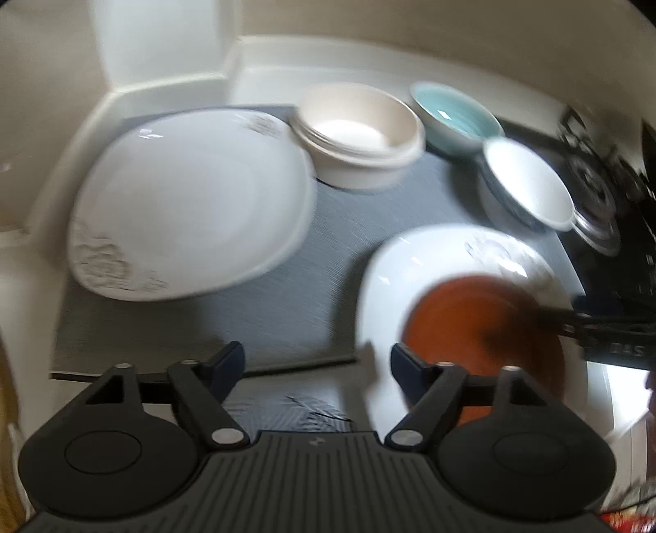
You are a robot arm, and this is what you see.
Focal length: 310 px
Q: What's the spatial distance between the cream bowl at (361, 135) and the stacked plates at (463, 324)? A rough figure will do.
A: From the cream bowl at (361, 135) to the stacked plates at (463, 324) it is 23 centimeters.
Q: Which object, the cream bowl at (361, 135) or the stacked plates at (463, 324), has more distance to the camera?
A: Between the cream bowl at (361, 135) and the stacked plates at (463, 324), the greater distance from the camera belongs to the cream bowl.
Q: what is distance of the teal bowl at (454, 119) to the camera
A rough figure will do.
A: The camera depth at the teal bowl at (454, 119) is 34 centimeters.
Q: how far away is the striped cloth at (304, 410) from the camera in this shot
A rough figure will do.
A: From the lens, the striped cloth at (304, 410) is about 18 centimeters away.
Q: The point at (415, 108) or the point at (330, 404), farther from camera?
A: Of the point at (415, 108) and the point at (330, 404), the one farther from the camera is the point at (415, 108).
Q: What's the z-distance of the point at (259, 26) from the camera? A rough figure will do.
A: The distance between the camera and the point at (259, 26) comes out to 35 centimeters.
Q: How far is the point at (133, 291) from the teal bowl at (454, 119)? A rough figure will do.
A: The straight-line distance between the point at (133, 291) and the teal bowl at (454, 119) is 41 centimeters.
